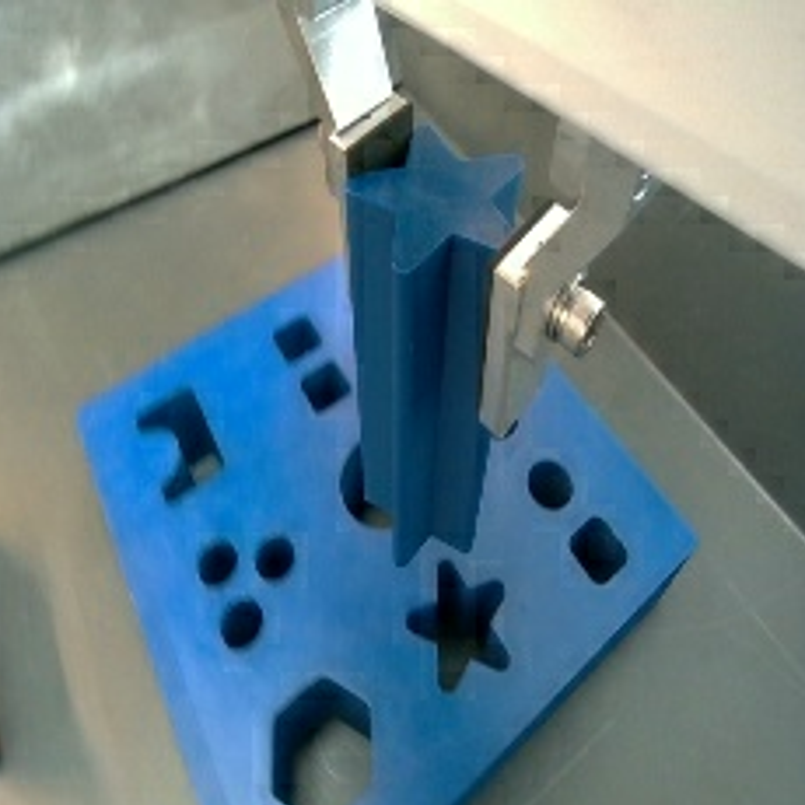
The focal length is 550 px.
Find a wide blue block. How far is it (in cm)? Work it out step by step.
Position in the image: (267, 610)
Endpoints: (165, 358), (500, 757)
Size in pixels = sqrt((500 - 165)^2 + (757 - 358)^2) = 521 px
Real size ≈ 23.5 cm
Depth = focal length * real size / size in pixels = 550 * 23.5 / 521 = 24.8 cm
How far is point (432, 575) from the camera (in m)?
0.251
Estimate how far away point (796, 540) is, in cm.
31.8
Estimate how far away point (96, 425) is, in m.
0.286
